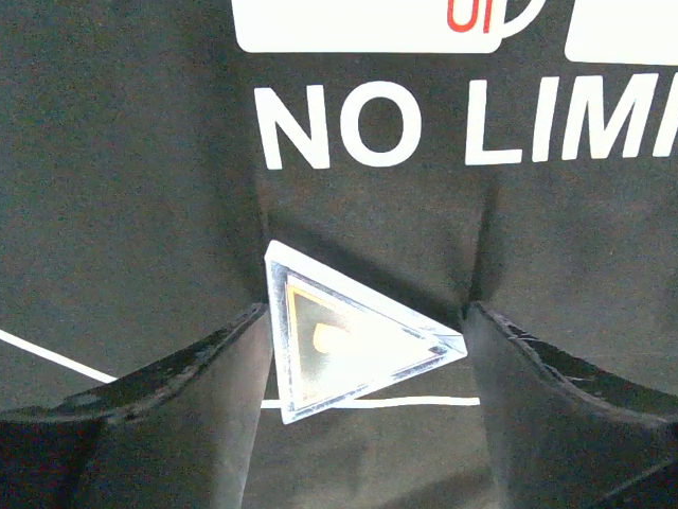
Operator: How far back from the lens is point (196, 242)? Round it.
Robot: About 6 in.
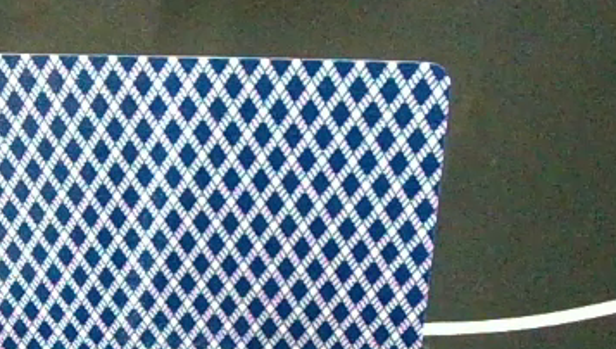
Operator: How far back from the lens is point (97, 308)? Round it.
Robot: About 4 in.
